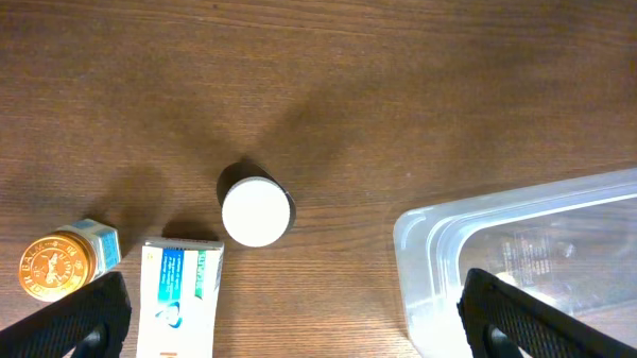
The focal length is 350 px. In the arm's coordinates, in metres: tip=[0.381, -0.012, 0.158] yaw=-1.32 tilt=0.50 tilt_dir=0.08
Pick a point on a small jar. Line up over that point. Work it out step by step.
Small jar: at (74, 255)
Going straight down, the gripper lands at: (283, 245)
Offset right in the image ≈ -0.117 m
Offset up in the image ≈ -0.015 m
Image right, in the arm's axes = (cos(yaw), sin(yaw)) = (cos(-1.32), sin(-1.32)) = (0.248, -0.969)
Image up, in the arm's axes = (-sin(yaw), cos(yaw)) = (0.969, 0.248)
Move = offset right × image right + offset up × image up = -0.117 × (0.248, -0.969) + (-0.015) × (0.969, 0.248) = (-0.044, 0.110) m
Goal = tip + move = (0.381, -0.012) + (-0.044, 0.110) = (0.337, 0.098) m
Distance to move = √((-0.044)² + 0.110²) = 0.118 m
Lined up before the move (within 0.02 m)? 0.118 ≥ 0.02, so no
